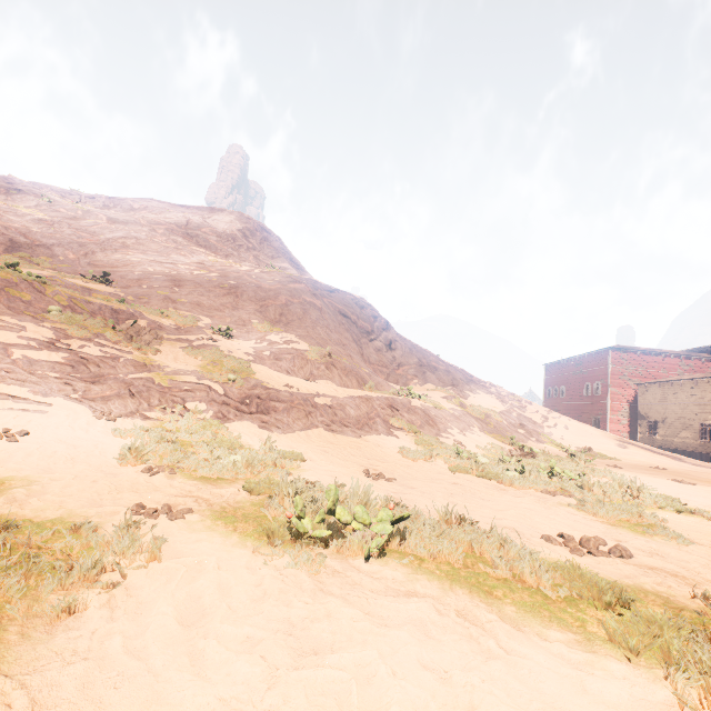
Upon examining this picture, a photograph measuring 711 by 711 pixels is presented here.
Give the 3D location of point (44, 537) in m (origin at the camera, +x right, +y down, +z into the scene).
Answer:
(-2.28, 1.33, 2.61)

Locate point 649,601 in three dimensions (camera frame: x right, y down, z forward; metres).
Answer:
(2.35, 1.97, 2.85)

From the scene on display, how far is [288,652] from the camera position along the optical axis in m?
1.79

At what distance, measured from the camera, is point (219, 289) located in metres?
18.6

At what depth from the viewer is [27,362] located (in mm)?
7219

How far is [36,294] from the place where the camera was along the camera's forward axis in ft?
32.8

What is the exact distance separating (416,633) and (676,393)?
42.4 metres

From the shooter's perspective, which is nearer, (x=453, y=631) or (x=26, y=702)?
(x=26, y=702)

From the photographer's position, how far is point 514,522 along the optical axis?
459 centimetres

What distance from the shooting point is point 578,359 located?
46219 millimetres

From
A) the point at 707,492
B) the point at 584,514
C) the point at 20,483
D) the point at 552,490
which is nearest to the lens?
the point at 20,483

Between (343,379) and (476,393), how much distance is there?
1537 cm

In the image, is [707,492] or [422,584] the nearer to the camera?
[422,584]

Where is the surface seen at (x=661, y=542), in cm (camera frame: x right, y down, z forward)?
(391, 239, 455)

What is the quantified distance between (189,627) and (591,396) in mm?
49917

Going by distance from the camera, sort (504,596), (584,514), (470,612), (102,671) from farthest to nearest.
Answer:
1. (584,514)
2. (504,596)
3. (470,612)
4. (102,671)

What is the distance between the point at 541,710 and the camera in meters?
1.63

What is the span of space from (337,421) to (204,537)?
7.32m

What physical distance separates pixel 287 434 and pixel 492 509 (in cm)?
497

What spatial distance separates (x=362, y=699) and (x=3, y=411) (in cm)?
732

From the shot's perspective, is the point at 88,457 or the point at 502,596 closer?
the point at 502,596

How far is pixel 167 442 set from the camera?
581 cm

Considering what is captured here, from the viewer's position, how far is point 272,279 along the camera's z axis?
73.0 ft
